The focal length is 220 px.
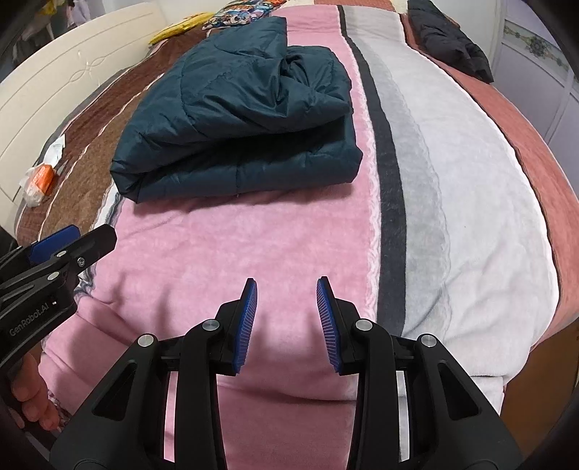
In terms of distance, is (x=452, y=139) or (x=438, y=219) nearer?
(x=438, y=219)

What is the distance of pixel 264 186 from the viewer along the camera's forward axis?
209 mm

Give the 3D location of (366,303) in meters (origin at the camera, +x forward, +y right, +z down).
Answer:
(0.179, 0.070, 0.064)

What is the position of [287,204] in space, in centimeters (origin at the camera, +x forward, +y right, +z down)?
(22.7, 0.1, -2.8)

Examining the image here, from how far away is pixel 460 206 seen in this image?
0.673 feet

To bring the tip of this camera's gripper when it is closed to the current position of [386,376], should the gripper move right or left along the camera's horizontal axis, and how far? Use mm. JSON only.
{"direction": "right", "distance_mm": 29}

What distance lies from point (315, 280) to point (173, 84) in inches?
9.89

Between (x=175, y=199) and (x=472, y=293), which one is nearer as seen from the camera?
(x=472, y=293)

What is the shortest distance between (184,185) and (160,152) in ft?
0.142

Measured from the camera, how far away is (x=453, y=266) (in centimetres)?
17.9

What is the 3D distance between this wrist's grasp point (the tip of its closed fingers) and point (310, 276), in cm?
7.0

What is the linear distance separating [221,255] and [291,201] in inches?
3.54

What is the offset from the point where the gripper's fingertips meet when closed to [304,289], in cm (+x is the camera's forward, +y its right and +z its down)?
(6.2, 1.4, 1.5)

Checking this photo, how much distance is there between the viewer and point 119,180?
0.622 feet

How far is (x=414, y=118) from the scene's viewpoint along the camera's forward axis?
0.284 metres

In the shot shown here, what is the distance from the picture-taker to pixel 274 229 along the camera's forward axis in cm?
21.8

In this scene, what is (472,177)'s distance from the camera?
221mm

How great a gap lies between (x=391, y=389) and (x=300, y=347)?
0.133m

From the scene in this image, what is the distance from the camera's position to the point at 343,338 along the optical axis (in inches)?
2.89

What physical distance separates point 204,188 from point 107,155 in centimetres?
33.7

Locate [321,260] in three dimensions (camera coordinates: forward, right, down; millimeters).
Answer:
(202, 31, 27)

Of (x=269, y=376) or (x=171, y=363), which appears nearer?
(x=171, y=363)

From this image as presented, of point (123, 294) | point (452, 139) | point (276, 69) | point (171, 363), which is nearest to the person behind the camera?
point (171, 363)

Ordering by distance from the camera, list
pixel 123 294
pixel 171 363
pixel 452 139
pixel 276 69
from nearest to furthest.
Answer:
pixel 171 363, pixel 276 69, pixel 123 294, pixel 452 139

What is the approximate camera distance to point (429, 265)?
185 mm

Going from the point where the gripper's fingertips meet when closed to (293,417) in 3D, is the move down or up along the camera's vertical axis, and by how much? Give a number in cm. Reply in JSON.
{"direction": "down", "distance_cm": 12.7}

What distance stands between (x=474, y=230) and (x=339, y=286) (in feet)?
0.590
